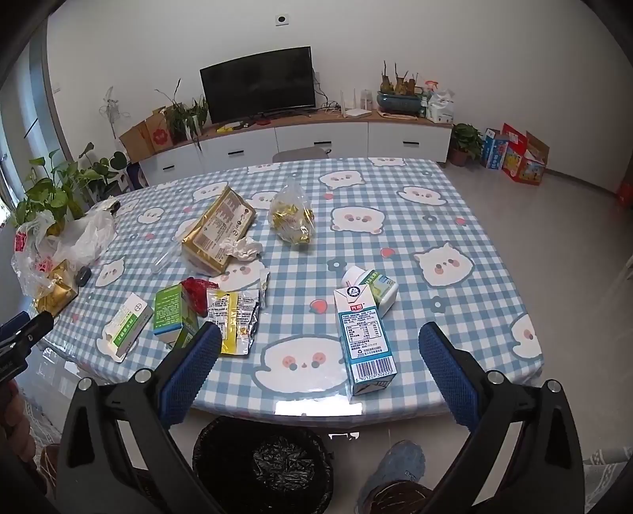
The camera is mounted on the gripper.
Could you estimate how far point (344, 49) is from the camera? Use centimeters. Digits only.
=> 111
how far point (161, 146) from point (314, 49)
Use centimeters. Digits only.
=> 123
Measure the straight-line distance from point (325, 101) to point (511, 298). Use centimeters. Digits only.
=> 159
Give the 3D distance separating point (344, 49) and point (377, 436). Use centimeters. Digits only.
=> 190
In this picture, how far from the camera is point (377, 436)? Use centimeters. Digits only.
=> 54
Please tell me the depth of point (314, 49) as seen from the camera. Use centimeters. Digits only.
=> 112
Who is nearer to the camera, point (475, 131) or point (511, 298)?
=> point (511, 298)
